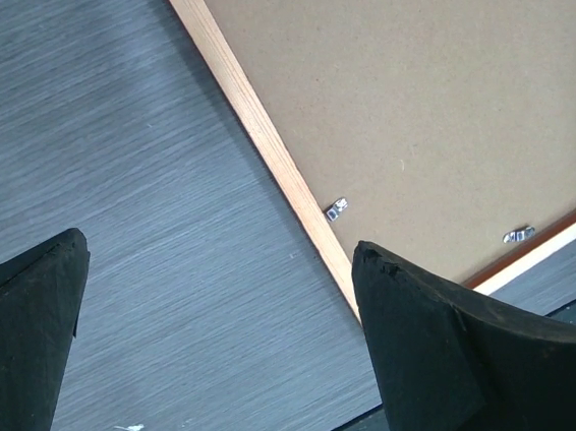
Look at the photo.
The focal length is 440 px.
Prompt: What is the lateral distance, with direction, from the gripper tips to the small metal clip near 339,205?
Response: right 0.075 m

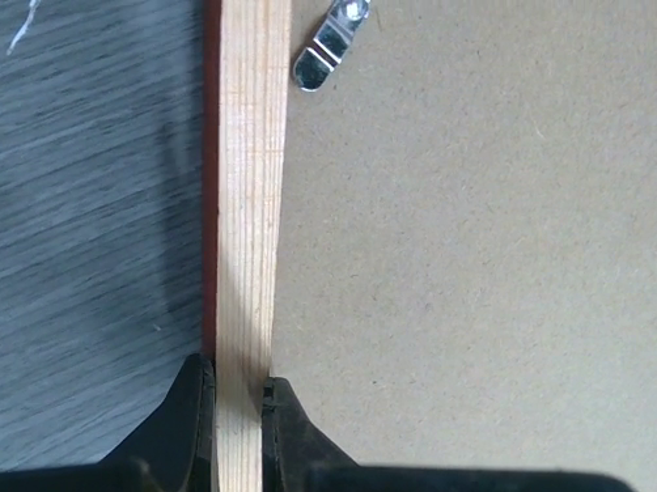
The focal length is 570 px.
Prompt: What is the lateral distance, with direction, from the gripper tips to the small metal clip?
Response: right 0.018 m

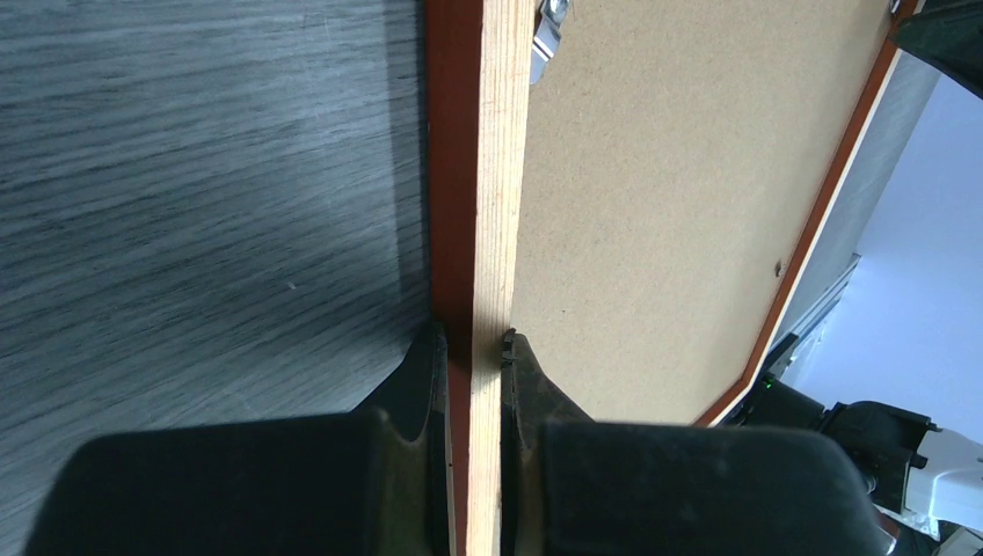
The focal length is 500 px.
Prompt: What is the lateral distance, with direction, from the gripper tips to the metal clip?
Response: right 0.018 m

